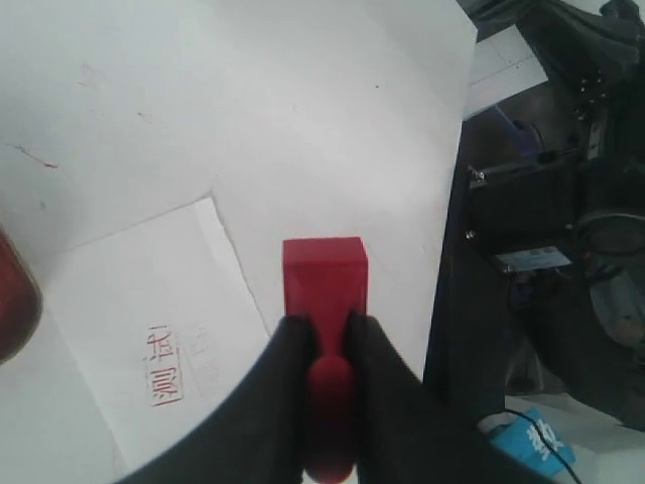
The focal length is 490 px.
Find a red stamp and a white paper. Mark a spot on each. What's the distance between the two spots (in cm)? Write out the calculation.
Red stamp: at (162, 362), depth ~ 26.5 cm
White paper: at (151, 301), depth ~ 26.8 cm
Difference in the image plane ~ 3.2 cm
Depth difference = 26.8 - 26.5 = 0.3 cm
Total distance = sqrt(difference in the image plane**2 + depth difference**2) = sqrt(3.2**2 + 0.3**2) = 3.2 cm
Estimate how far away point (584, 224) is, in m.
0.417
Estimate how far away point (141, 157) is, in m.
0.285
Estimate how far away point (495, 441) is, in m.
0.575
